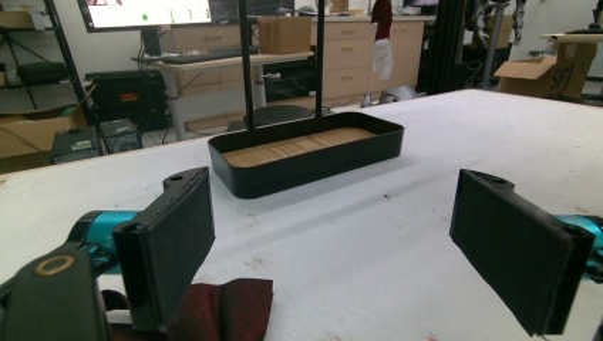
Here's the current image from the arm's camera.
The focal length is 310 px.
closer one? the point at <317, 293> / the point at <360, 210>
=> The point at <317, 293>, by the look of it.
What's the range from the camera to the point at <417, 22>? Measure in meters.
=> The point at <417, 22> sits about 3.11 m away.
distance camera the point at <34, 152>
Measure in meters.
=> Maybe 1.90 m.
